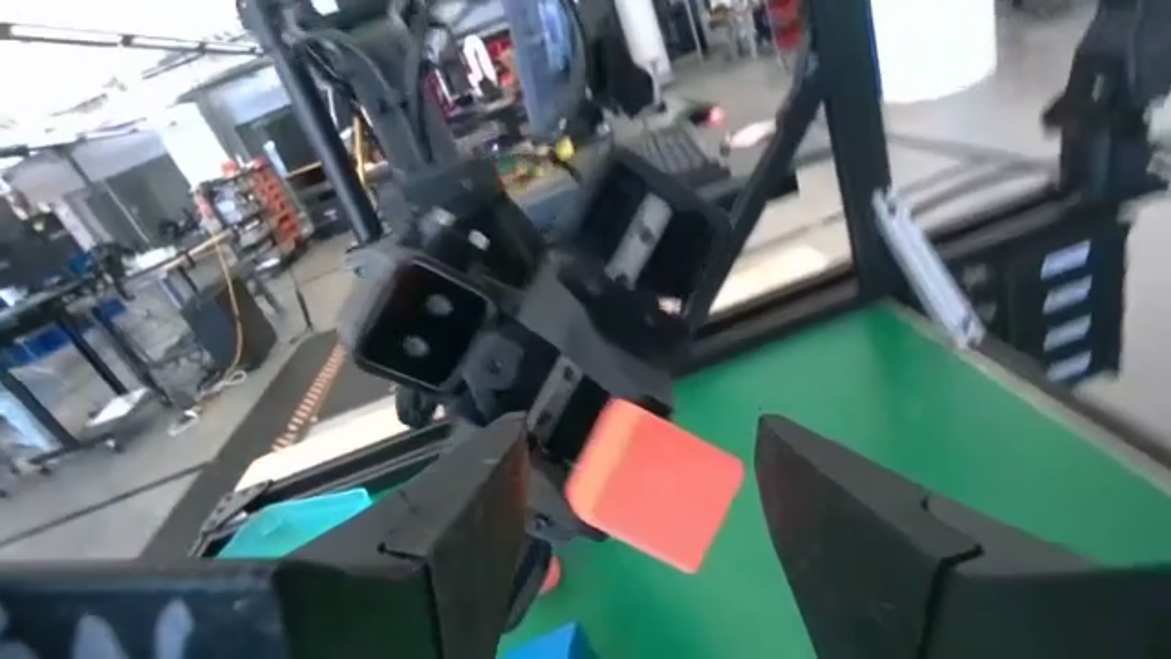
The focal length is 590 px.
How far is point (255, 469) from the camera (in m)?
0.72
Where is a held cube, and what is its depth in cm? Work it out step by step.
Position in the image: (654, 484)
Edge pixels: (583, 450), (724, 520)
Size in pixels = sqrt((724 - 583)^2 + (520 - 450)^2) = 157 px
True size: about 3.7 cm
Depth = focal length * true size / size in pixels = 590 * 3.7 / 157 = 13.9 cm
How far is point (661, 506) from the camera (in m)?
0.14
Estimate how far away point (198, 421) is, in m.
3.34
